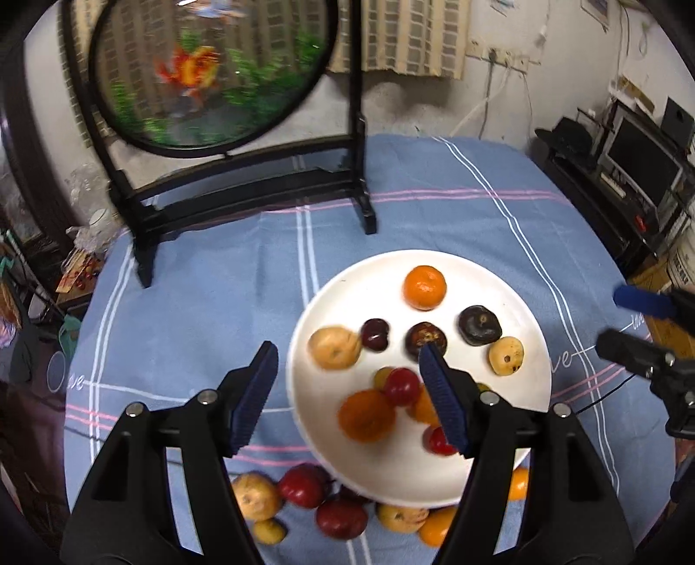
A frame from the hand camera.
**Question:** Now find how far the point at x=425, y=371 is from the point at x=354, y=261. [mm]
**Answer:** ~229 mm

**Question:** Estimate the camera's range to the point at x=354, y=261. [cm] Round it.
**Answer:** ~33 cm

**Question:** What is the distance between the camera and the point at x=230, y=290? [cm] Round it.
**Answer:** ~29 cm

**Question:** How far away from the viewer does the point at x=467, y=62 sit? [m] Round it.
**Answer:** ~0.68 m

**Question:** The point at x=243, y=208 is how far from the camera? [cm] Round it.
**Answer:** ~35 cm

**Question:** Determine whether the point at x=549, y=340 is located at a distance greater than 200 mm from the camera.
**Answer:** yep

